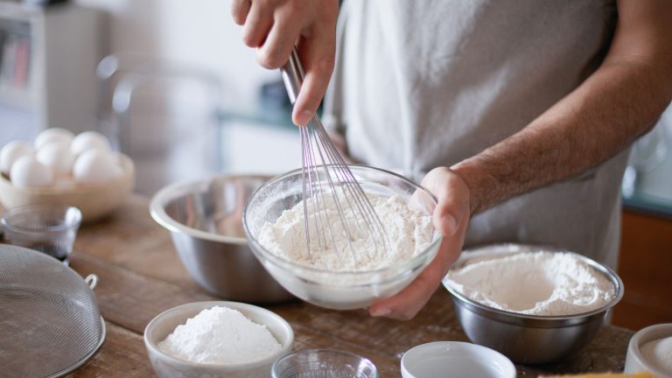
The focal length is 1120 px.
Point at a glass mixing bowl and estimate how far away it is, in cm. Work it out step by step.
Position in the image: (329, 279)
Edge pixels: (245, 232), (436, 253)
Span in the image = sqrt((436 - 245)^2 + (253 - 232)^2) = 192 px
Physical span: about 17.5 cm
Depth = focal length * physical span / span in the image = 1120 * 17.5 / 192 = 102.1 cm
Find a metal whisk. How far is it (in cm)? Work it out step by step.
Position in the image: (330, 185)
Edge pixels: (286, 64), (354, 255)
Span in the image = sqrt((354 - 286)^2 + (255 - 64)^2) = 203 px
Physical span: about 20.3 cm
Depth = focal length * physical span / span in the image = 1120 * 20.3 / 203 = 112.0 cm
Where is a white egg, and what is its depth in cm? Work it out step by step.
Position in the image: (95, 167)
Edge pixels: (73, 169), (120, 166)
Span in the image = sqrt((120 - 73)^2 + (169 - 166)^2) = 47 px
Physical span: about 6.4 cm
Depth = focal length * physical span / span in the image = 1120 * 6.4 / 47 = 152.5 cm
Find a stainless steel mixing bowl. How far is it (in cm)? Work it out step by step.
Position in the image: (529, 326)
Edge pixels: (454, 305), (601, 326)
Span in the image = sqrt((601 - 454)^2 + (326 - 305)^2) = 148 px
Physical span: about 15.1 cm
Depth = focal length * physical span / span in the image = 1120 * 15.1 / 148 = 114.3 cm
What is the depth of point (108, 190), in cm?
149.7
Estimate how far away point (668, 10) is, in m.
1.291
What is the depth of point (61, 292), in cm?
118.2
